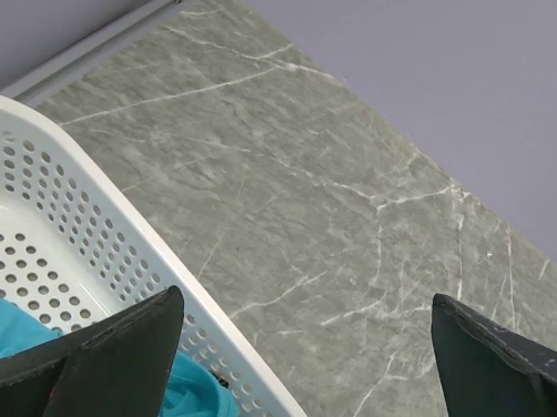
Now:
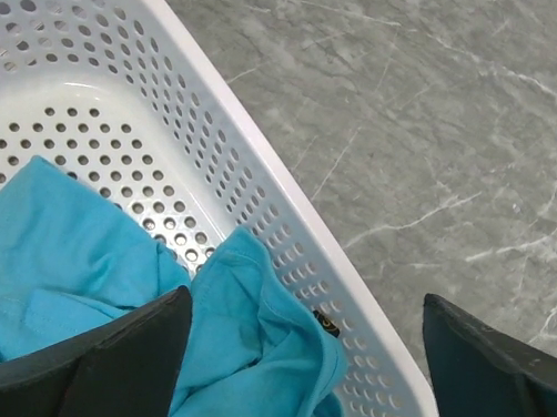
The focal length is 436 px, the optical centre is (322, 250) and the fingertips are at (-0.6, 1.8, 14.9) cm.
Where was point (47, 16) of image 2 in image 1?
out of view
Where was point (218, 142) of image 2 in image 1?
[116, 242]
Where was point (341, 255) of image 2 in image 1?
[227, 321]
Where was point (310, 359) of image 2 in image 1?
[206, 410]
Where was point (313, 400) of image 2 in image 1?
out of view
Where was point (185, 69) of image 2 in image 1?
[89, 186]
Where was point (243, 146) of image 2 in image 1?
[141, 243]
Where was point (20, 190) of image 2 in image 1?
out of view
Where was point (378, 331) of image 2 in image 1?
[263, 376]
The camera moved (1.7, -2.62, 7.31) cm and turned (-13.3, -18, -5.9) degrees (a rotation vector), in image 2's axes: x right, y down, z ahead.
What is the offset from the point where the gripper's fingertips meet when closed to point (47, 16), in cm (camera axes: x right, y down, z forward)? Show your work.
In image 1: out of view, so can't triangulate
Depth by eye ≈ 22.8 cm
Right of the camera ≈ -14.6 cm
Down from the camera ≈ -12.4 cm
Offset = (right, down, depth) − fingertips = (-14.6, -12.4, 22.8) − (-0.6, 1.8, 14.9) = (-14.0, -14.2, 7.9) cm
Would the fingertips close on that exact spot? no
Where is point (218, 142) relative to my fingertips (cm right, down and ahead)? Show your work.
In image 1: (116, 242)
Lens distortion: small
Corrected for the turn = (116, 242) rotated by (13.3, 18, 5.9) degrees = (269, 130)
Parallax in x = 269 − 218 = 51 px
Pixels from centre = 269 − 322 = -53 px
Depth = (focal length × move right − pixels from centre × move ahead) / parallax = (436 × 1.7 − (-53) × 7.31) / 51 = (741.2 − (-387.43)) / 51 = 1128.63 / 51 = 22.1 cm
Right of the camera = (x − centre x) × depth / focal length = (218 − 322) × 22.1 / 436 = -5.3 cm
Down from the camera = (y − centre y) × depth / focal length = (142 − 250) × 22.1 / 436 = -5.5 cm
Offset = (right, down, depth) − fingertips = (-5.3, -5.5, 22.1) − (-0.6, 1.8, 14.9) = (-4.7, -7.3, 7.2) cm
Would the fingertips close on that exact spot? no
